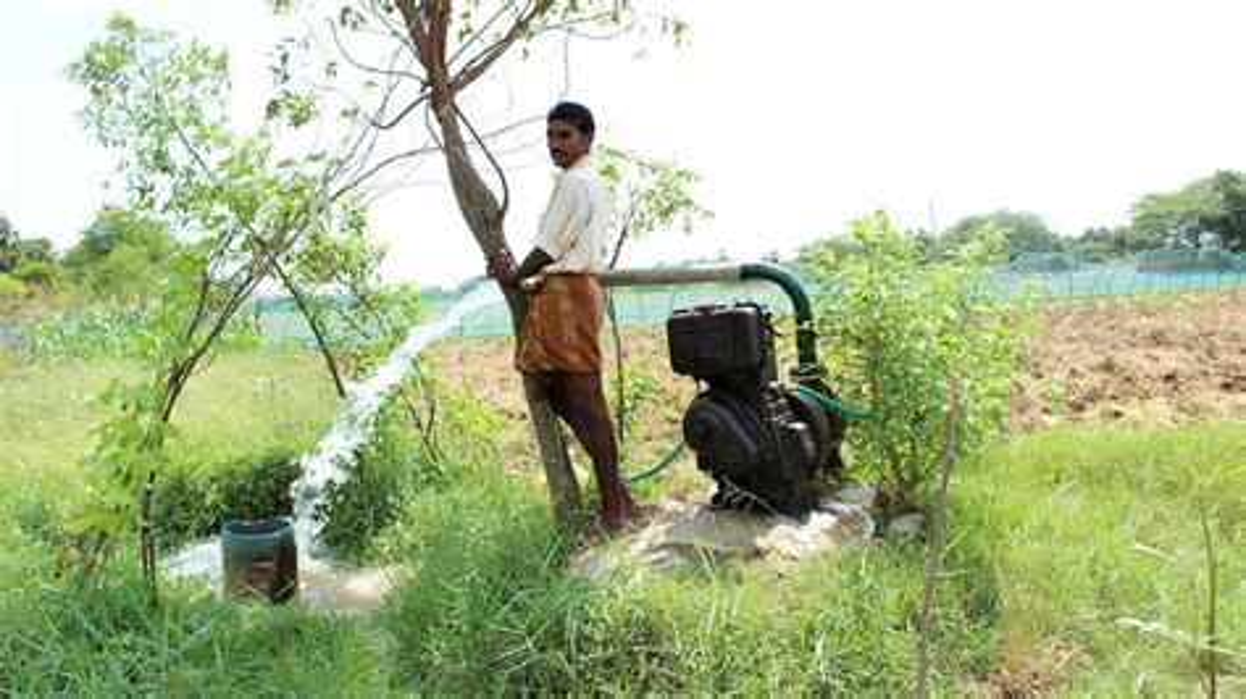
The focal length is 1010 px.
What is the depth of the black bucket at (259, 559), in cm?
358.2
